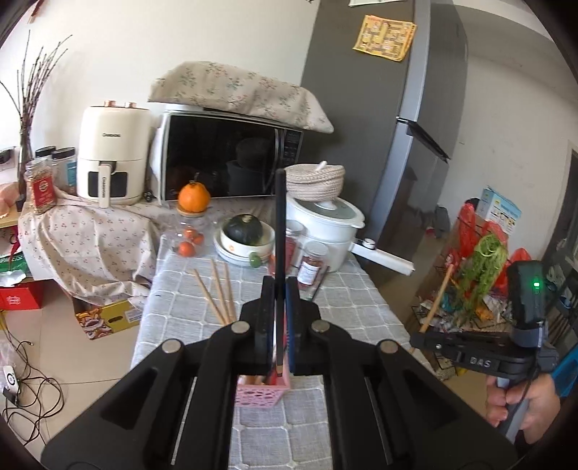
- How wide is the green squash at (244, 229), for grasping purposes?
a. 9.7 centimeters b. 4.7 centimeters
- a
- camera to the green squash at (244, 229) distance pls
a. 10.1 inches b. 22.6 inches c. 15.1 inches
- b
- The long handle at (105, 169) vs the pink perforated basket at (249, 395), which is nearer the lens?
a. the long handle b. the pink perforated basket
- b
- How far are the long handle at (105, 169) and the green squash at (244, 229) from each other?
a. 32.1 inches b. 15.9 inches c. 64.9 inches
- b
